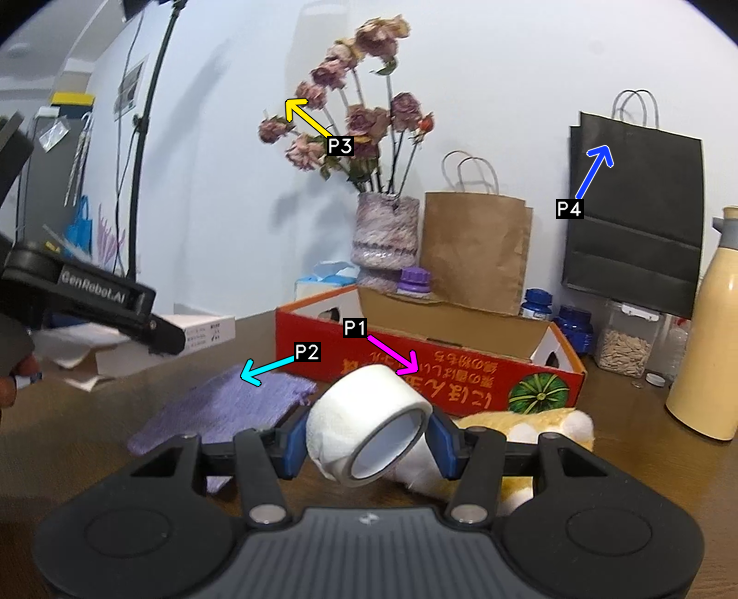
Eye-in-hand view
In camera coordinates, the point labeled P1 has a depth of 32 cm.
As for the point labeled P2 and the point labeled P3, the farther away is the point labeled P3.
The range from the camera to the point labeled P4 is 41 cm.
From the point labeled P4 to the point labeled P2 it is 63 cm.
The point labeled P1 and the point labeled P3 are 87 cm apart.
